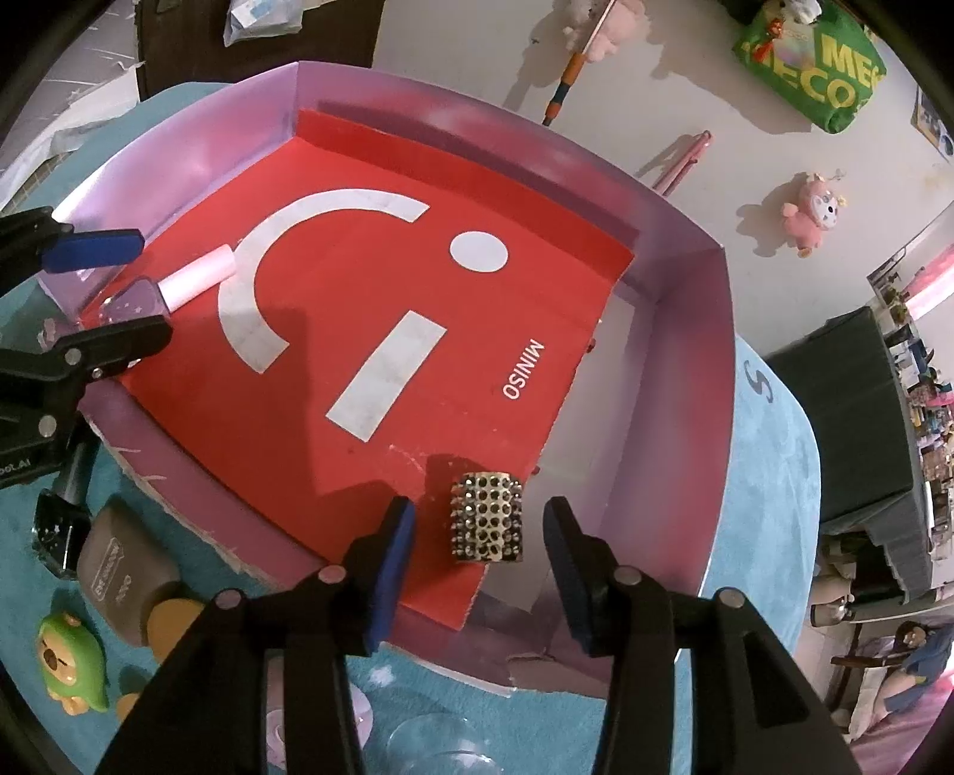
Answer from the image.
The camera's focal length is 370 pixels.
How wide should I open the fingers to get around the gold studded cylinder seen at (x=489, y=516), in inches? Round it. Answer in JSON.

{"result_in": 1}

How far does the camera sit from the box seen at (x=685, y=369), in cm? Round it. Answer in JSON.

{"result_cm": 15}

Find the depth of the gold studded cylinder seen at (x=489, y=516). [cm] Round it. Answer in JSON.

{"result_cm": 12}

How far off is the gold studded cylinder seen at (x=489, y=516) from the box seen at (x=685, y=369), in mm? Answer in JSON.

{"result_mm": 115}

